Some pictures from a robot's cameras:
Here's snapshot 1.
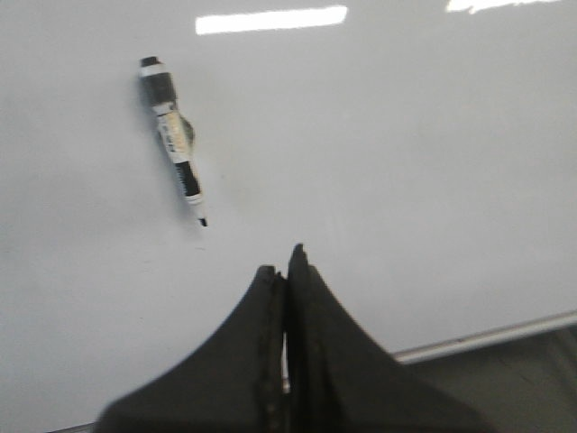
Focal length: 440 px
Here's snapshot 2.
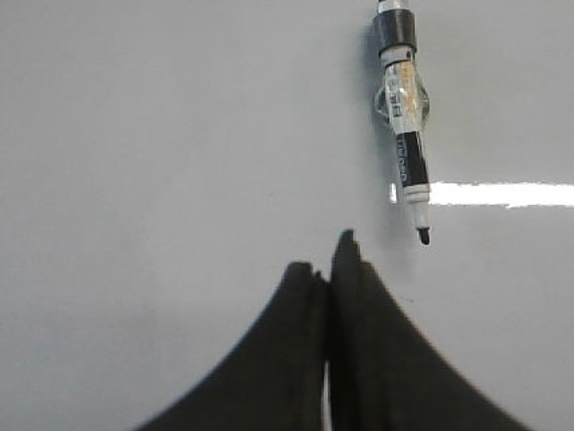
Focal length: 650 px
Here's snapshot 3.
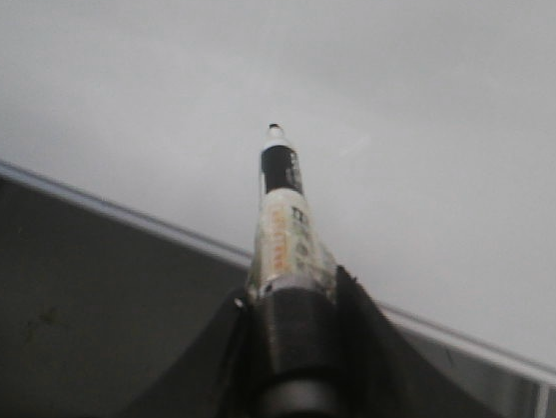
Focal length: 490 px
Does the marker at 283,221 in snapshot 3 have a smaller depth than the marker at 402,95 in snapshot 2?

Yep.

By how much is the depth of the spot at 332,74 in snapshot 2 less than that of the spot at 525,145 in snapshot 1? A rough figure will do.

79 mm.

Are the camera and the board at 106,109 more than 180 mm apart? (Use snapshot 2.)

Yep.

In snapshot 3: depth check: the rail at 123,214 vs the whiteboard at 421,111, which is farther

The rail.

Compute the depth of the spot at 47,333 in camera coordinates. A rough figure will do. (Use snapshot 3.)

1082 mm.

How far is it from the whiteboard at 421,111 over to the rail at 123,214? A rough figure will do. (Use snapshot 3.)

271 mm.

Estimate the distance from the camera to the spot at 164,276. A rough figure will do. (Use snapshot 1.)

399 mm.

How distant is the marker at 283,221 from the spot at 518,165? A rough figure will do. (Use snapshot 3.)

229 mm.

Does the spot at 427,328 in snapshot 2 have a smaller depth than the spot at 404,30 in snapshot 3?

Nope.

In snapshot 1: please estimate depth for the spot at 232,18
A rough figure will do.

349 mm.

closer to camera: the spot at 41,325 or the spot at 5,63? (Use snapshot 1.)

The spot at 5,63.

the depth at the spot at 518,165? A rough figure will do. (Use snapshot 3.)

303 mm.

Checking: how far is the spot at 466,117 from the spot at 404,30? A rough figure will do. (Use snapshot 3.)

65 mm.

